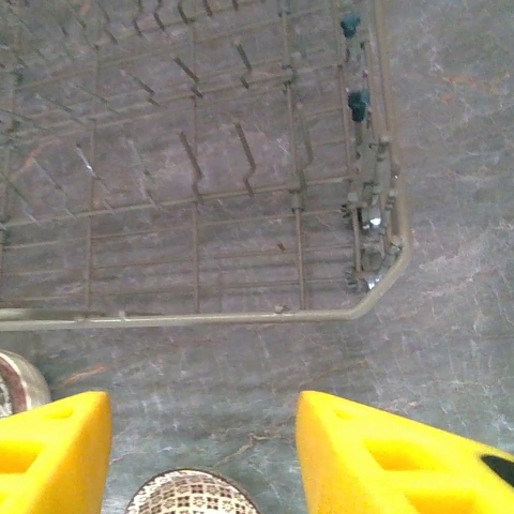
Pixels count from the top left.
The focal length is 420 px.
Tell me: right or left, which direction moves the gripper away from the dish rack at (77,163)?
Right.

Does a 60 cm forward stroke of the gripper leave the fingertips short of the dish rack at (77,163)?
No.

